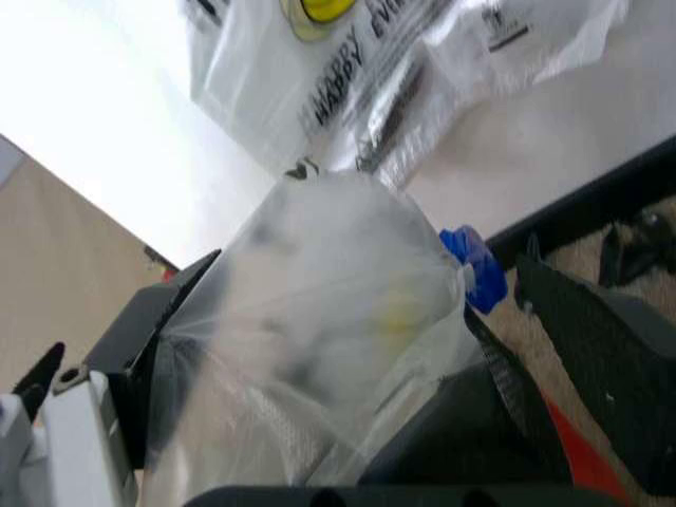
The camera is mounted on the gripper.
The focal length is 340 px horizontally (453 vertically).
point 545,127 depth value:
14 in
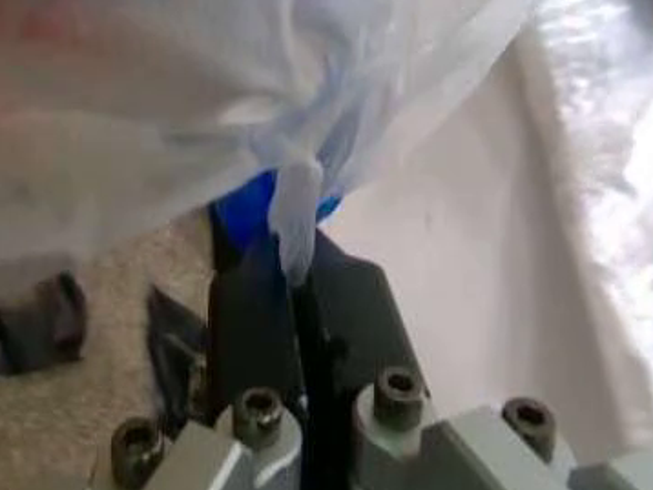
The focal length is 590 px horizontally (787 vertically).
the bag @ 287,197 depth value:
5 in
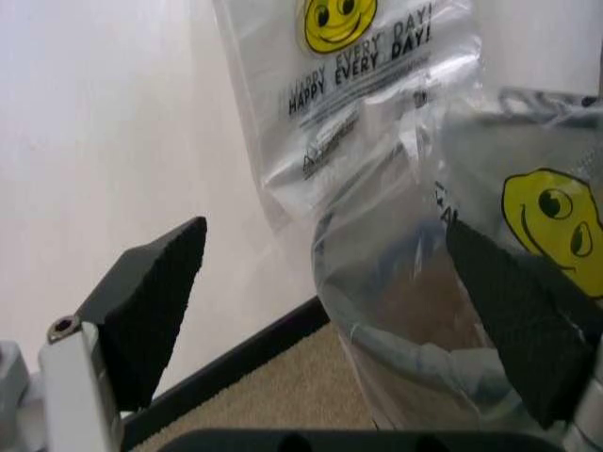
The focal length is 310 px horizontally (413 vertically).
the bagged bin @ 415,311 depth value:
12 in
